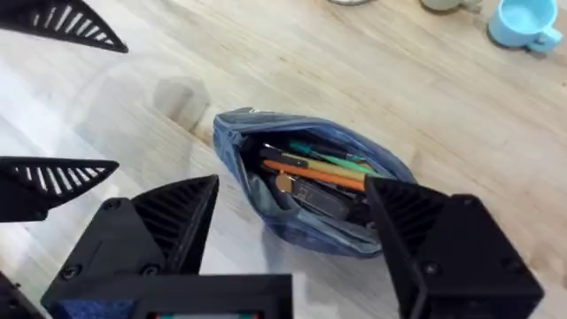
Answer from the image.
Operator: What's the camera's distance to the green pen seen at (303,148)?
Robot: 33.8 centimetres.
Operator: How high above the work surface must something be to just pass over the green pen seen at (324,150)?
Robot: 5.1 centimetres.
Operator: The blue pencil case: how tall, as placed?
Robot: 9.9 centimetres.
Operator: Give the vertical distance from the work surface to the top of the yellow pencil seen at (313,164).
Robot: 5.1 centimetres.
